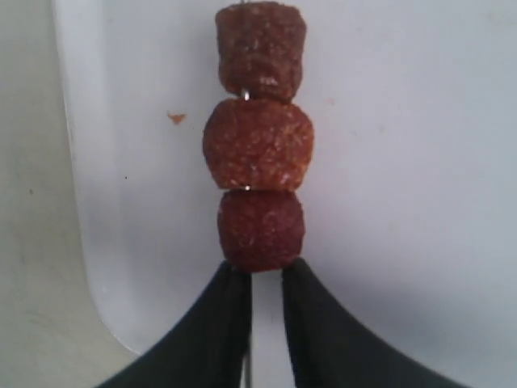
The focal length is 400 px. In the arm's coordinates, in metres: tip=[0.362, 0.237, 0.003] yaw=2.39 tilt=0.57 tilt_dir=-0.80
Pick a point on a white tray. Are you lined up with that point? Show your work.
White tray: pixel (408, 193)
Where the gripper would land: (288, 266)
Error right in the picture ≈ 0.034 m
Error up in the picture ≈ 0.034 m
Picture right, in the arm's axes = (cos(yaw), sin(yaw)) = (cos(2.39), sin(2.39)) = (-0.731, 0.683)
Picture up, in the arm's axes = (-sin(yaw), cos(yaw)) = (-0.683, -0.731)
Move = error right · picture right + error up · picture up = 0.034 · (-0.731, 0.683) + 0.034 · (-0.683, -0.731) = (-0.048, -0.002) m
Target = tip + move = (0.362, 0.237) + (-0.048, -0.002) = (0.314, 0.235) m
Length of the move = √((-0.048)² + (-0.002)²) = 0.048 m
Lined up (within 0.02 m)? 0.048 ≥ 0.02, so no
